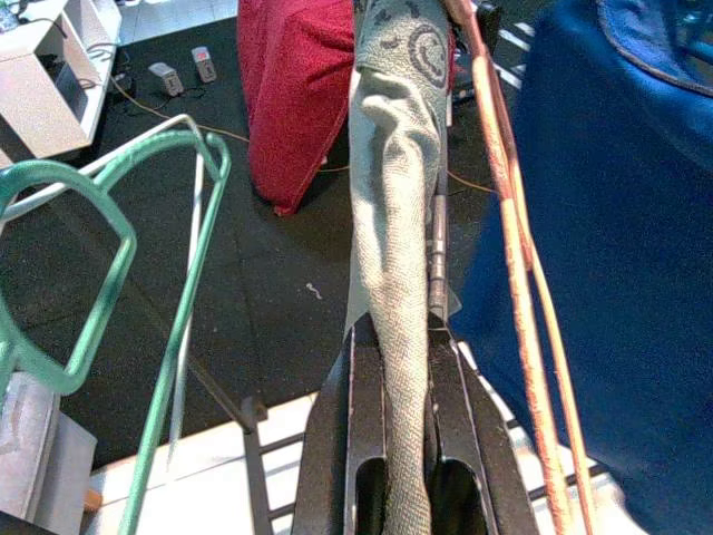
Prompt: Going by depth from the camera, is the grey patterned cloth at (396, 224) the nearer one relative to the surface at (311, 20)?
Response: Yes.

Prompt: how far away is the surface at (361, 247) from the camera in this shot
Measure in millimetres.
Response: About 95 millimetres.

Prompt: How far is the surface at (457, 418) from where the picture was taken? Measure in millimetres.
Response: About 72 millimetres.

Prompt: Out of the surface at (469, 437) and the surface at (57, 499), which is closer in?
Response: The surface at (469, 437).

Prompt: the depth at the surface at (398, 377)? Measure in millimetres.
Response: About 77 millimetres.

Prompt: Estimate how far from the lens the surface at (396, 381) is. Measure in millimetres.
Response: About 77 millimetres.

Prompt: How far is the surface at (469, 437) away from the grey patterned cloth at (396, 224)? Measure in millimetres.
Response: About 42 millimetres.

